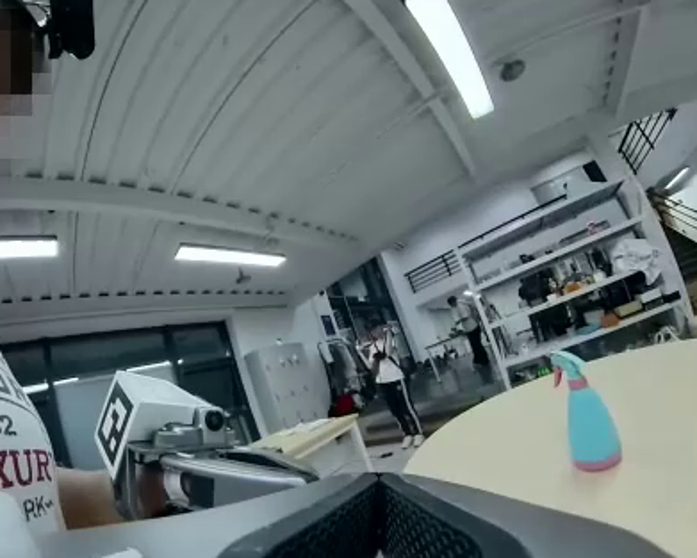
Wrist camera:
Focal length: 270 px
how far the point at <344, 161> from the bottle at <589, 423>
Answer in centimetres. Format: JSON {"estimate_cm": 259}
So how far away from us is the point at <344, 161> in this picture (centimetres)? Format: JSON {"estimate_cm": 248}
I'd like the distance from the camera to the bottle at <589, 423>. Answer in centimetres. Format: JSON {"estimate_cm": 27}
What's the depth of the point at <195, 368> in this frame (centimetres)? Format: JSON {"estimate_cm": 352}
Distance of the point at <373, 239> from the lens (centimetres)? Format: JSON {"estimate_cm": 382}
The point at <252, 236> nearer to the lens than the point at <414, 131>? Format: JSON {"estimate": false}
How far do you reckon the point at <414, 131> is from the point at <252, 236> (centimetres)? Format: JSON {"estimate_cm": 198}
